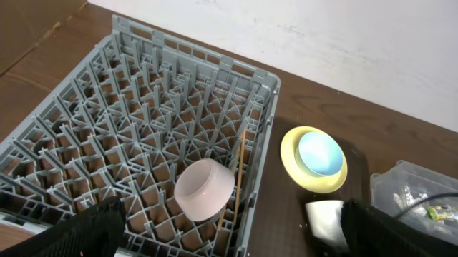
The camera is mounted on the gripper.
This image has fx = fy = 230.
Estimate the white bowl at (204, 186)'s real width, not how big it looks in the image.
Answer:
10.9 cm.
Which one is more in the foreground, the white bowl at (204, 186) or the grey dish rack?
Answer:
The white bowl.
